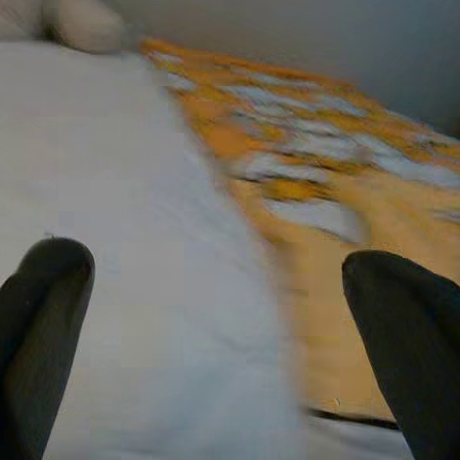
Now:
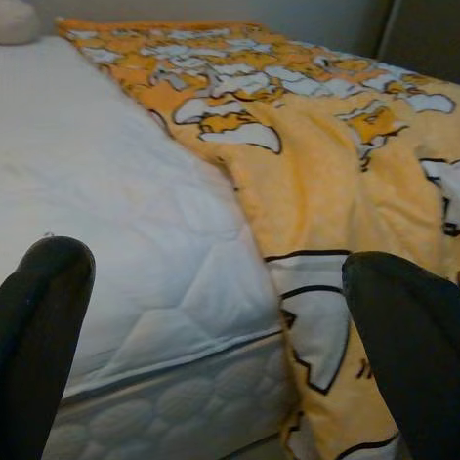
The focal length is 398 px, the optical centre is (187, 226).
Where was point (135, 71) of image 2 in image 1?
[207, 106]
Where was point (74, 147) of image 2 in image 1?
[108, 179]
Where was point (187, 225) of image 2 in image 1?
[212, 326]
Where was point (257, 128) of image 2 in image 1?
[332, 207]
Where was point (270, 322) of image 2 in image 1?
out of view
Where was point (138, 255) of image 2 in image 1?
[132, 359]
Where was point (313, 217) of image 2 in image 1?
hidden
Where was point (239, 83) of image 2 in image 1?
[322, 145]
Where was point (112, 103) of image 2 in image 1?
[171, 135]
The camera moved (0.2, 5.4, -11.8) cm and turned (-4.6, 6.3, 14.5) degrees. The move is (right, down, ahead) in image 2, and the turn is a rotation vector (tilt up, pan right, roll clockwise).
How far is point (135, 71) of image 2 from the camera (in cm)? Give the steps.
In image 1: (207, 106)
Lens distortion: small
Corrected for the turn = (207, 106) rotated by (4.6, -6.3, -14.5) degrees = (128, 74)
Disparity in x = 128 − 135 = -7 px, too small to triangulate
Depth by eye ≈ 89.8 cm
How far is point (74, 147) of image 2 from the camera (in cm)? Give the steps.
In image 1: (108, 179)
Lens distortion: small
Corrected for the turn = (108, 179) rotated by (4.6, -6.3, -14.5) degrees = (47, 173)
Disparity in x = 47 − 74 = -27 px
Pixels from centre = 47 − 187 = -140 px
Depth = (focal length × move right − pixels from centre × move ahead) / disparity = (398 × 0.2 − (-140) × (-11.8)) / (-27) = (79.6 − 1652) / (-27) = -1572.4 / (-27) = 58.2 cm
